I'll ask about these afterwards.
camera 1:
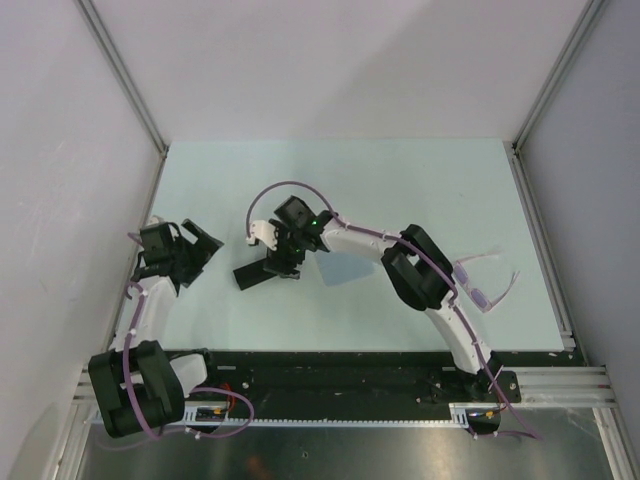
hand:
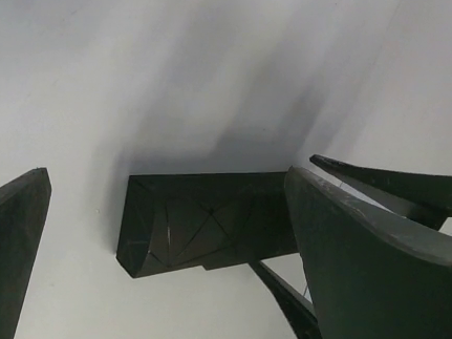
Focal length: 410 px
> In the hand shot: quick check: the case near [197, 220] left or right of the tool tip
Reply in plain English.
Confirmed: right.
